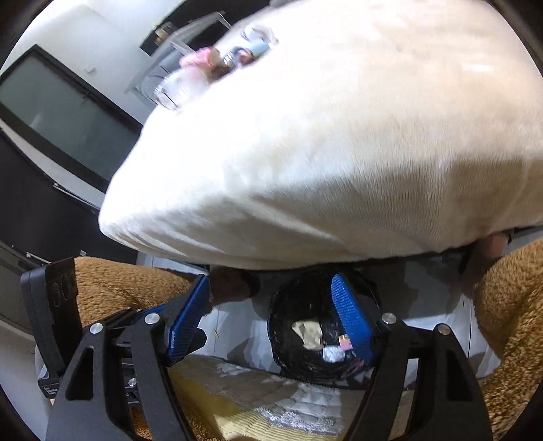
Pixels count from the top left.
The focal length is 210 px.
Query: Does pixel (x=94, y=169) fall at a range of less than 200 cm from the camera? Answer yes or no.
Result: Yes.
Query: Pick the nearer of pixel (x=278, y=267) and pixel (x=426, y=181).
Result: Pixel (x=426, y=181).
Query: Distance from camera to pixel (x=124, y=75) minus distance to pixel (x=356, y=340): what is it?
Result: Approximately 111.9 cm.
Query: Guess how far pixel (x=289, y=381) is from the lens.
Result: Approximately 34.7 cm.
Query: what is distance of pixel (x=195, y=391) to the camera
Result: Approximately 22.9 cm.
Query: What distance separates pixel (x=289, y=381) from pixel (x=195, y=391)?
Result: Approximately 20.8 cm.
Query: How far would I have to move to get from pixel (x=278, y=267) to pixel (x=426, y=181) in a straight line?
Result: Approximately 20.2 cm.
